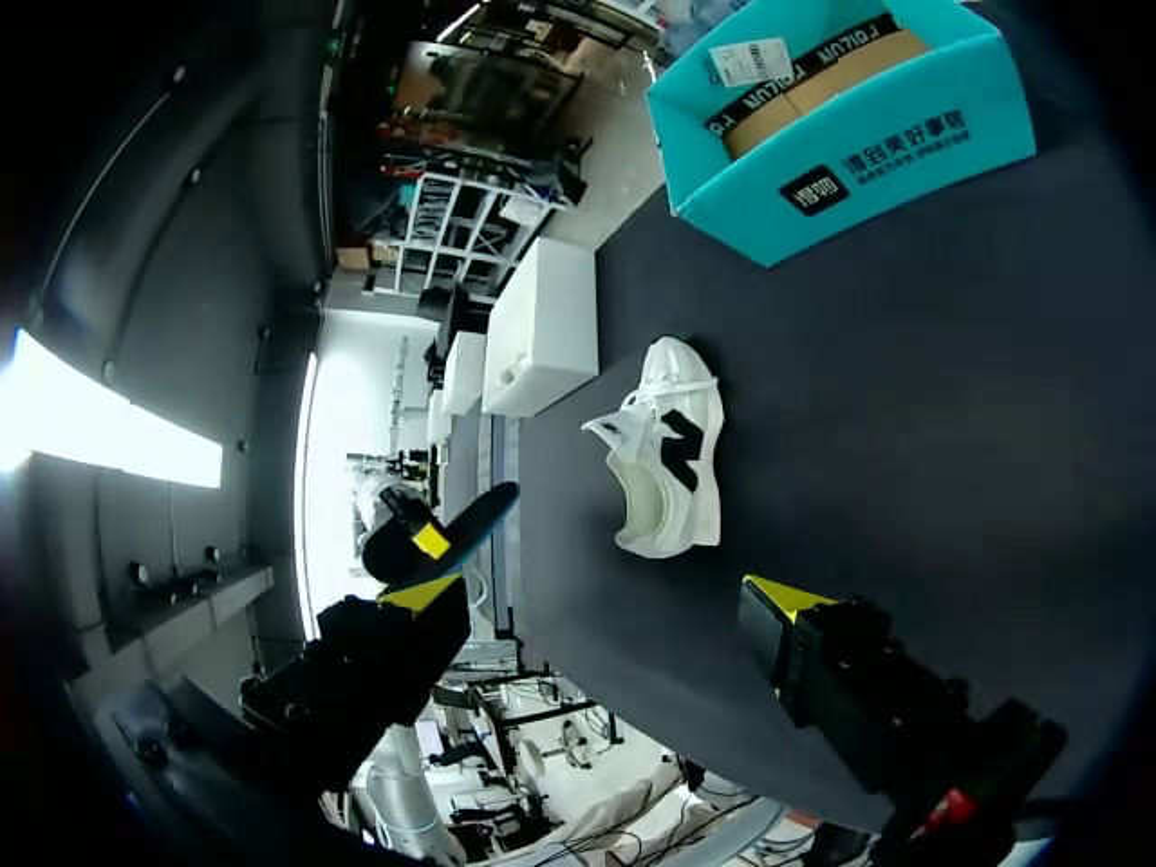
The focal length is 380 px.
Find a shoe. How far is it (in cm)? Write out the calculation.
Position in the image: (660, 438)
Endpoints: (608, 462), (718, 433)
Size in pixels = √((718 − 608)² + (462 − 433)²) = 114 px
Real size ≈ 14.1 cm
Depth = focal length × real size / size in pixels = 380 × 14.1 / 114 = 47.0 cm
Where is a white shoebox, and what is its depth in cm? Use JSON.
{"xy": [544, 320], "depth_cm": 68.0}
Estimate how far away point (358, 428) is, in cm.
404.8
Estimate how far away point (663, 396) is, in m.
0.451
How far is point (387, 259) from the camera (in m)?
3.817
